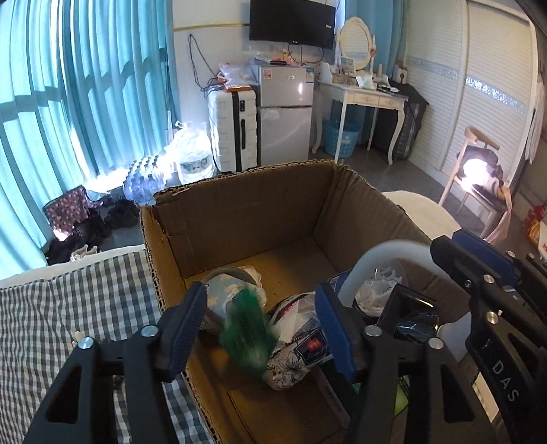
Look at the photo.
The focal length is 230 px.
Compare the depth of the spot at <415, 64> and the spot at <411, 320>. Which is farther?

The spot at <415, 64>

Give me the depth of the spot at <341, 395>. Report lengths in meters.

0.161 m

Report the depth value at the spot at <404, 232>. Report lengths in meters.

0.210 m

